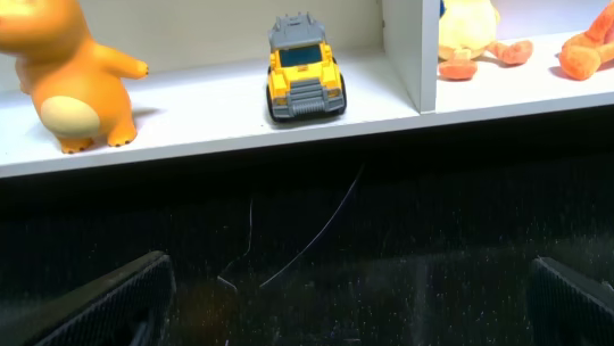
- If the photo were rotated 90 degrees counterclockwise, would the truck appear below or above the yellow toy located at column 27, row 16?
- Above.
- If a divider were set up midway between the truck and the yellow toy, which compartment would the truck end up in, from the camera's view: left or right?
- Right.
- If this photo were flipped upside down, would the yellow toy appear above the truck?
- No.
